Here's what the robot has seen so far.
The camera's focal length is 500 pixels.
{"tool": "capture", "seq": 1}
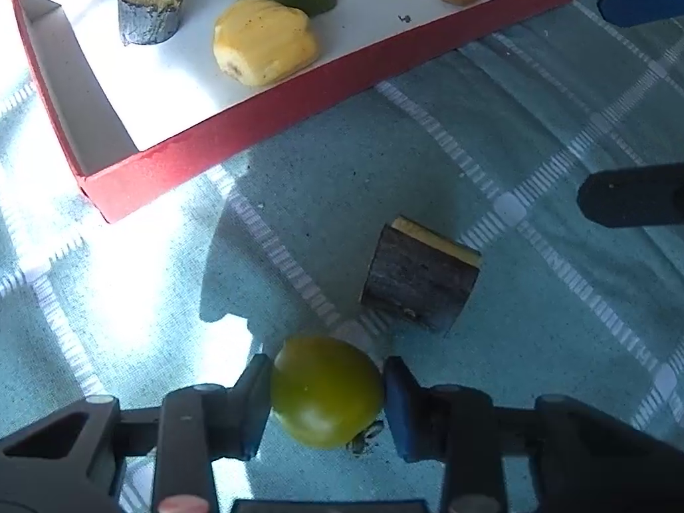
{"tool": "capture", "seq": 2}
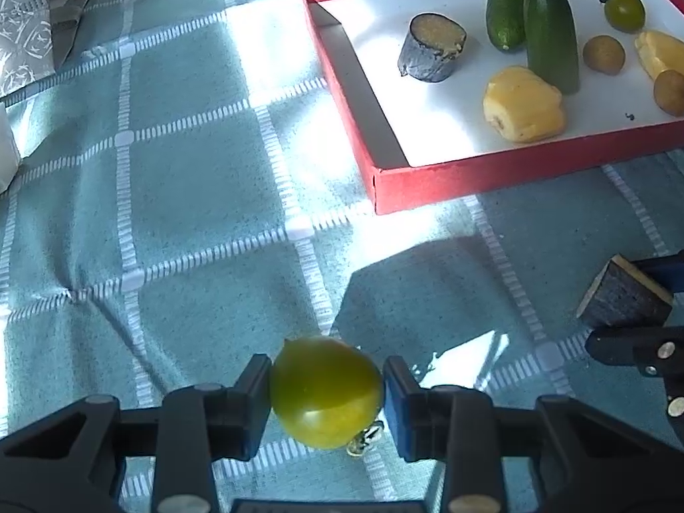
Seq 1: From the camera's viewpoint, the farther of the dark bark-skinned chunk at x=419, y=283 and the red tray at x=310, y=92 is the red tray.
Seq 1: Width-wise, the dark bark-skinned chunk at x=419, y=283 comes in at 0.034m.
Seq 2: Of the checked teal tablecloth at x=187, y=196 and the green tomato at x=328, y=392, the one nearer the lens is the green tomato.
